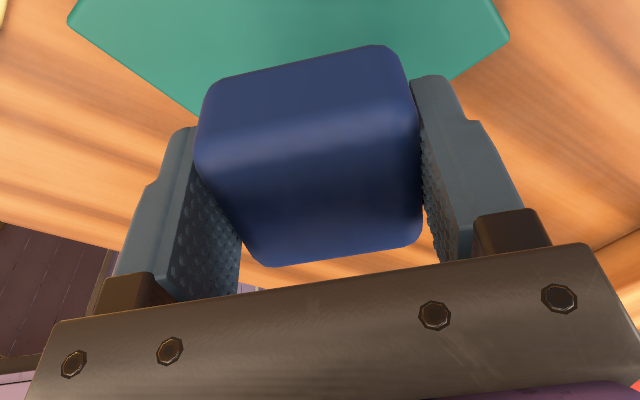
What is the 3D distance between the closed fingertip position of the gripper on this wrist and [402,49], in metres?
0.073

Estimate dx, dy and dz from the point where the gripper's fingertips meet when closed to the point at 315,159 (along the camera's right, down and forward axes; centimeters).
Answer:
(0.0, 0.6, -3.0)

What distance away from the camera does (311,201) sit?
11.2 centimetres

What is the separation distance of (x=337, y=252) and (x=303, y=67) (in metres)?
0.058

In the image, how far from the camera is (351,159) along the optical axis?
0.101 meters

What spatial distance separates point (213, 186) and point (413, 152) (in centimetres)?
5.3

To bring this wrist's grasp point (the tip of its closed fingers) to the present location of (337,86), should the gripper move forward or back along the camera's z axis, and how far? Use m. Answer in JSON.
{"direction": "back", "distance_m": 0.027}

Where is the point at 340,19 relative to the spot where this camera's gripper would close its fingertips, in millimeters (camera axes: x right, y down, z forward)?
(9, -55, 31)

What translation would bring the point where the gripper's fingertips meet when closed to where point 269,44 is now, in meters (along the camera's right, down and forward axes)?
(-0.020, -0.048, 0.037)

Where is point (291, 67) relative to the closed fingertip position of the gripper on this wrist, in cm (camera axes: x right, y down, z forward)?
(-0.7, -2.1, -1.7)

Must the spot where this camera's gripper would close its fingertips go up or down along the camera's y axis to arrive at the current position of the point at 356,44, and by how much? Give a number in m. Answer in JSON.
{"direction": "up", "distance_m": 0.049}

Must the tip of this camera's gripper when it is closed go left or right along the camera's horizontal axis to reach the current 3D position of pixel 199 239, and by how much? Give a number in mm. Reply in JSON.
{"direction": "left", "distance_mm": 30}

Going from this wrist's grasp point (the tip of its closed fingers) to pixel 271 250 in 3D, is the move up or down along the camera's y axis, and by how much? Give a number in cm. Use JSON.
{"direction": "down", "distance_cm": 3.2}

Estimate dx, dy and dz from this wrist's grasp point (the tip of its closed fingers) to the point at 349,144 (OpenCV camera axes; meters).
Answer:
(0.008, 0.003, -0.033)

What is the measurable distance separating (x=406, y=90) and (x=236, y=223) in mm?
61

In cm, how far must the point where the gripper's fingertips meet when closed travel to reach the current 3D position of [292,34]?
6.2

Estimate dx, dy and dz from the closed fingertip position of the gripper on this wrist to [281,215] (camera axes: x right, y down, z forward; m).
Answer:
(-0.010, 0.021, -0.014)

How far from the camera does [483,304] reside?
0.061 metres

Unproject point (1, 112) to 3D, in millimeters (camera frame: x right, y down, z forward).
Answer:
(-163, -45, 208)

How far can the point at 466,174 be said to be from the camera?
85 millimetres
